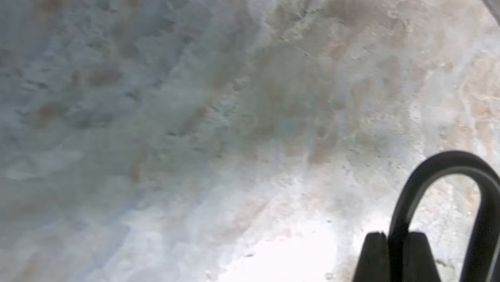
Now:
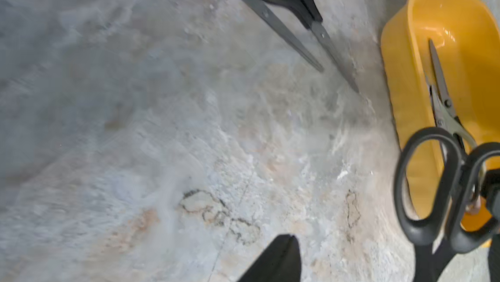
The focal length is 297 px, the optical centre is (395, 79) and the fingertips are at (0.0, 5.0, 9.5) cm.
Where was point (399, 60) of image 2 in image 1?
out of view
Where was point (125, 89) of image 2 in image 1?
[327, 108]
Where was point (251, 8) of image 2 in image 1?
out of view
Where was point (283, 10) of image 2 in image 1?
out of view
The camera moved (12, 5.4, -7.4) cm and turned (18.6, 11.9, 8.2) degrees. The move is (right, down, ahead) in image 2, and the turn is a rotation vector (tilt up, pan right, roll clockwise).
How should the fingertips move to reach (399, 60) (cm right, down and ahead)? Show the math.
In image 1: out of view, so can't triangulate
Depth ≈ 30.0 cm
Right of the camera ≈ 0.5 cm
Down from the camera ≈ -1.7 cm
From the fingertips = (right, down, depth) - fingertips = (0.5, -1.7, 30.0) - (0.0, 5.0, 9.5) = (0.5, -6.7, 20.5) cm
If I closed now, would that point be between the fingertips? no
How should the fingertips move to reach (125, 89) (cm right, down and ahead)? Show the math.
In image 1: (327, 108)
Lens distortion: small
Without the rotation = (327, 108) rotated by (-18.6, -11.9, -8.2) degrees = (260, 236)
Parallax in y = 236 - 89 = 147 px
Pixels from centre = 236 - 79 = 157 px
Depth = (focal length · move down - pixels from centre · move ahead) / parallax = (297 · 5.4 - 157 · (-7.4)) / 147 = (1603.8 - (-1161.8)) / 147 = 2765.6 / 147 = 18.8 cm
Right of the camera = (x - centre x) · depth / focal length = (125 - 395) · 18.8 / 297 = -17.1 cm
Down from the camera = (y - centre y) · depth / focal length = (89 - 79) · 18.8 / 297 = 0.6 cm
From the fingertips = (right, down, depth) - fingertips = (-17.1, 0.6, 18.8) - (0.0, 5.0, 9.5) = (-17.1, -4.4, 9.3) cm
If I closed now, would that point be between the fingertips? no
